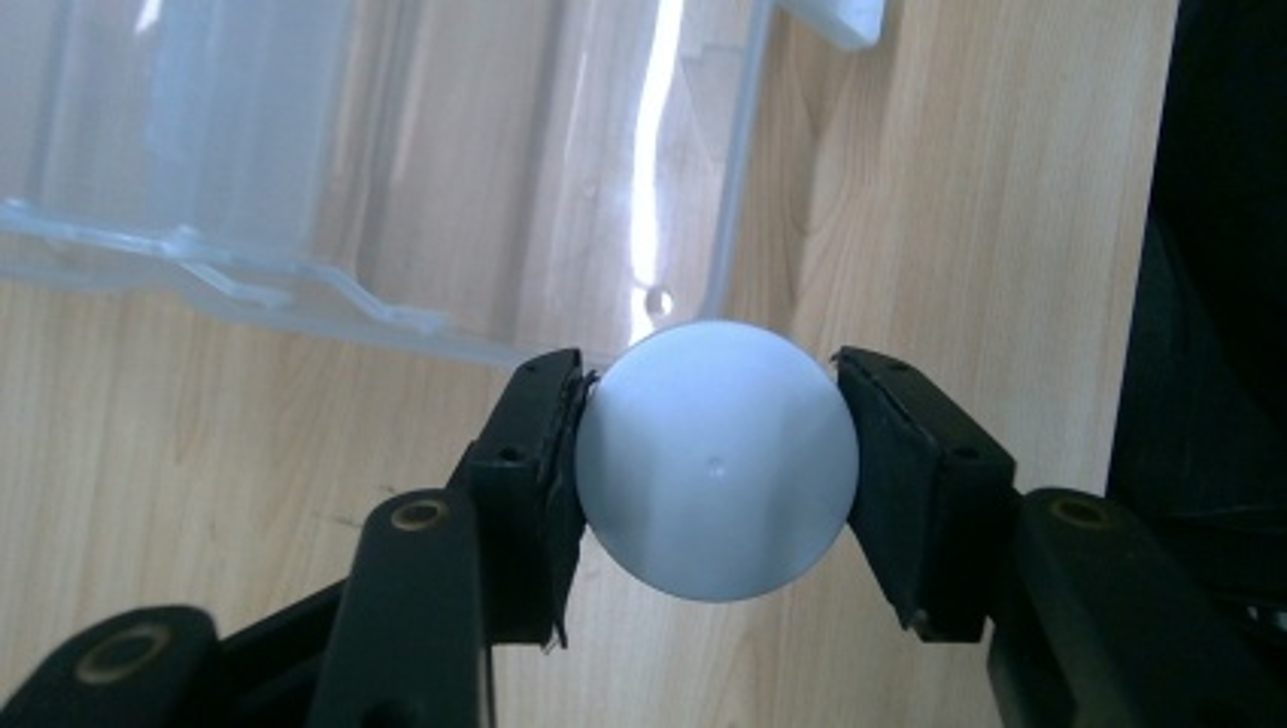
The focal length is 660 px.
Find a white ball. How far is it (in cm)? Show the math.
Pixel: (717, 441)
Edge pixels: (578, 461), (857, 461)
Apparent size = 857 - 578 = 279 px
Actual size ≈ 3.8 cm
Distance = focal length * actual size / apparent size = 660 * 3.8 / 279 = 9.0 cm
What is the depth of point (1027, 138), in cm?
26.0
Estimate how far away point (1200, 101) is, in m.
0.301
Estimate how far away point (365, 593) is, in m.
0.058
